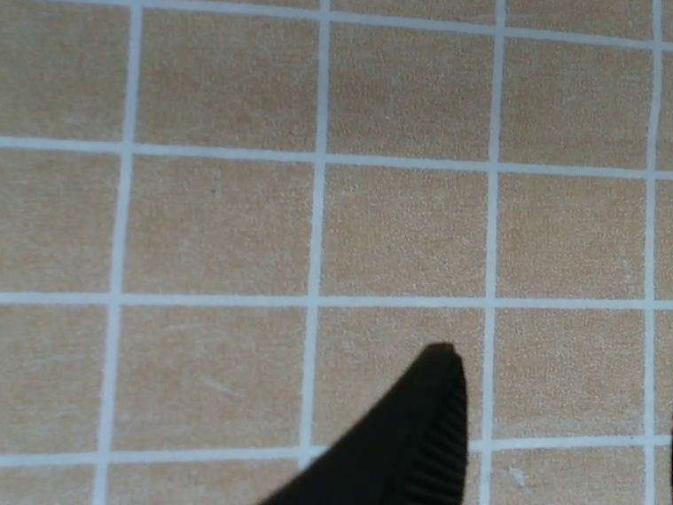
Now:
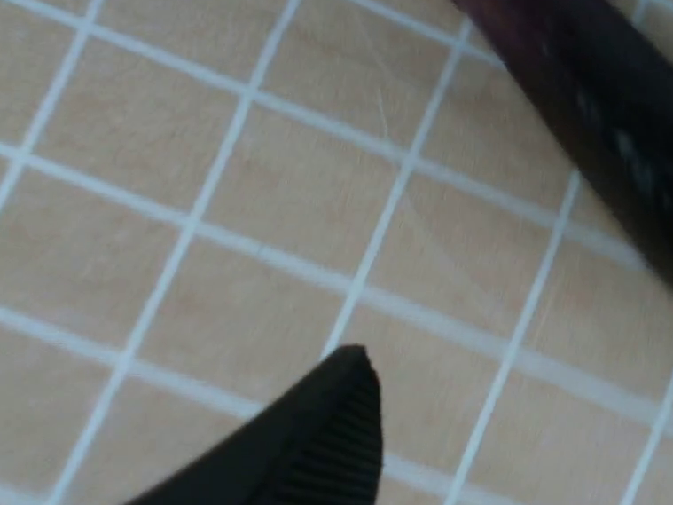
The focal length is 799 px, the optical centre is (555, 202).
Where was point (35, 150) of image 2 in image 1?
out of view
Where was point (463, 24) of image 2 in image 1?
out of view
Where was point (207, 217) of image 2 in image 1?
out of view
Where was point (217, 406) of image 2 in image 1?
[35, 153]
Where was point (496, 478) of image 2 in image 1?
[357, 138]
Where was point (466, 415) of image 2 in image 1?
[303, 89]
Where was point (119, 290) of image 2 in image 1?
out of view
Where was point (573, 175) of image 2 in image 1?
out of view
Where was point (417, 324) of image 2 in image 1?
[215, 16]
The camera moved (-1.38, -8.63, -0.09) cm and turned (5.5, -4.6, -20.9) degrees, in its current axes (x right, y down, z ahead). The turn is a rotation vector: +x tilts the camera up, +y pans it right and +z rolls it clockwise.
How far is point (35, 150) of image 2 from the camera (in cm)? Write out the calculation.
Same point in image 1: out of view, so can't triangulate
Depth by eye ≈ 20.7 cm
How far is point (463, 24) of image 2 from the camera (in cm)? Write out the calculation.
Same point in image 1: out of view, so can't triangulate
Depth by eye ≈ 23.4 cm
